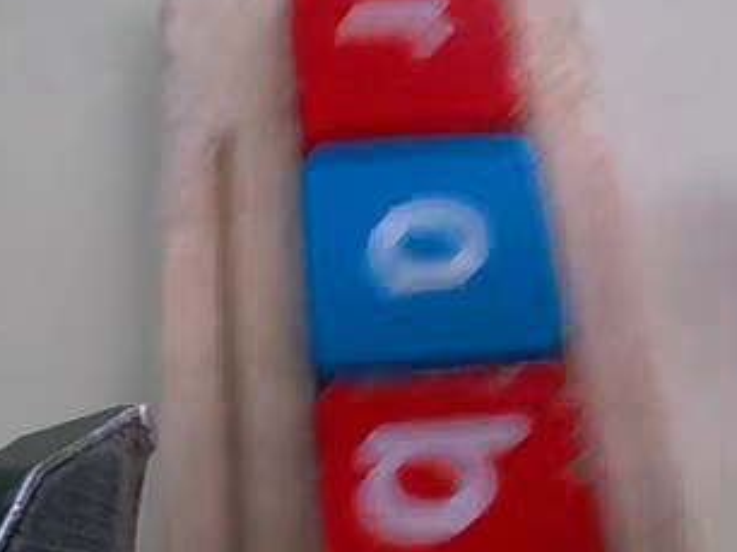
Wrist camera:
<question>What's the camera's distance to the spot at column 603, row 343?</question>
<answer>12.3 cm</answer>
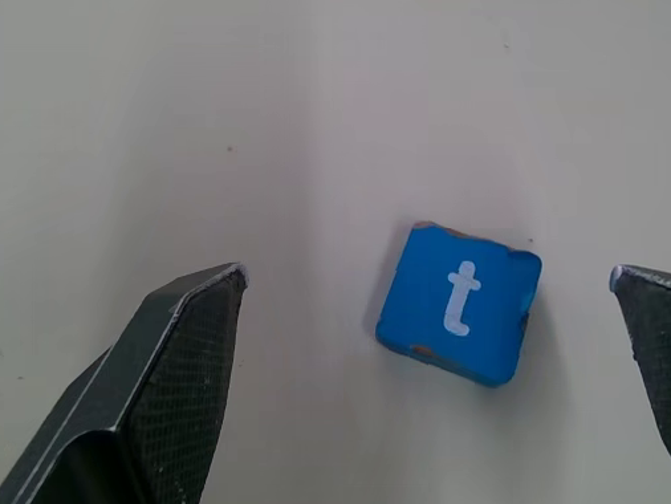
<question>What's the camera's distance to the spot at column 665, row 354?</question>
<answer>8.3 cm</answer>
